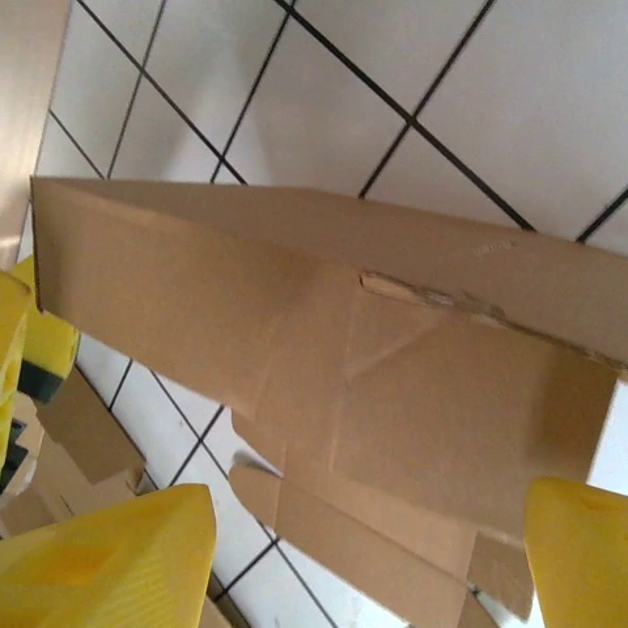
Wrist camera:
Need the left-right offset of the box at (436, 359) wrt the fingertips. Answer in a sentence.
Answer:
The TCP must translate sideways to align with the box at (436, 359), by 0.015 m to the right.
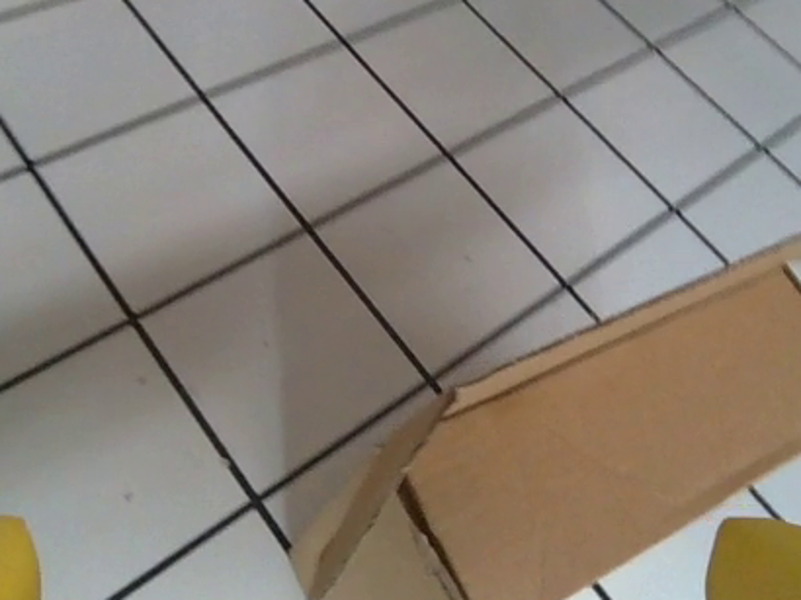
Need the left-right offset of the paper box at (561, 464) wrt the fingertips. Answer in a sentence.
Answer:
The TCP must translate sideways to align with the paper box at (561, 464), by 0.049 m to the right.
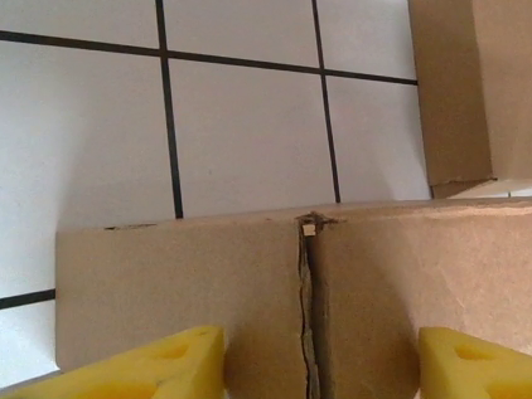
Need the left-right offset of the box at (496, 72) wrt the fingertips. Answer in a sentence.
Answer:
The TCP must translate sideways to align with the box at (496, 72), by 0.120 m to the right.
